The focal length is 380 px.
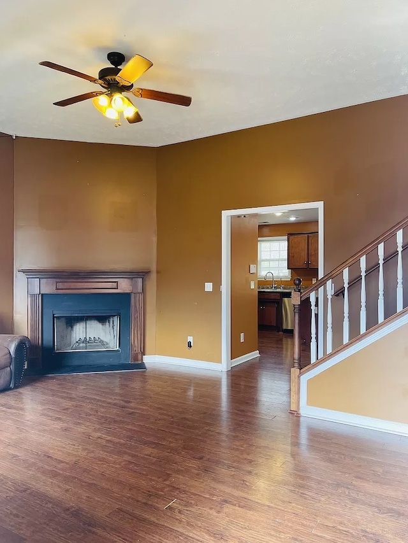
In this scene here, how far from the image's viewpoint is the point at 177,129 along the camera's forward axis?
482cm

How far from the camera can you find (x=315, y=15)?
262 centimetres

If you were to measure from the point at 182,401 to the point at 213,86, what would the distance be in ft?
10.3

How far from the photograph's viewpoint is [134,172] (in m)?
5.44

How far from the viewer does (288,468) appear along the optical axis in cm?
252

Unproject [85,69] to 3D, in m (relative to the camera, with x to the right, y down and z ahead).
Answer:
(-1.07, -1.83, 3.41)

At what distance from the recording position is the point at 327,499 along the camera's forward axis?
218 centimetres

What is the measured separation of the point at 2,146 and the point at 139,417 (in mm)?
3938

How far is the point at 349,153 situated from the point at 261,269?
5.42m

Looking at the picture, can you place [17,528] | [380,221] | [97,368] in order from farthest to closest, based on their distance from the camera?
[97,368], [380,221], [17,528]

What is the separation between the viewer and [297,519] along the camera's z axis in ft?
6.57

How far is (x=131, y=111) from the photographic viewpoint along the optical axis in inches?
126

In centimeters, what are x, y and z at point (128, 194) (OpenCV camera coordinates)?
(-109, -111, 541)

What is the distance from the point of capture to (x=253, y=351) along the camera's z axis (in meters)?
5.81

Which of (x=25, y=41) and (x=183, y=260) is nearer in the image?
(x=25, y=41)

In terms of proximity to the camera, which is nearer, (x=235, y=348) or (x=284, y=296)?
(x=235, y=348)

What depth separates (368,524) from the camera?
6.42ft

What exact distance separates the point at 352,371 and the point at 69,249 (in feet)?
12.8

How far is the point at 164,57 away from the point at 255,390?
3429 millimetres

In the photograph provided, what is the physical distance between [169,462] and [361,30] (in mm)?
3417

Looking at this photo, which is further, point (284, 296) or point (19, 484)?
point (284, 296)

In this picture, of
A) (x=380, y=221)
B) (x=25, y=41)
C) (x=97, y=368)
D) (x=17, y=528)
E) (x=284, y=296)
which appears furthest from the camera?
(x=284, y=296)

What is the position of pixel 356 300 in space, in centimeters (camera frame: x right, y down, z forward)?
(161, 31, 398)
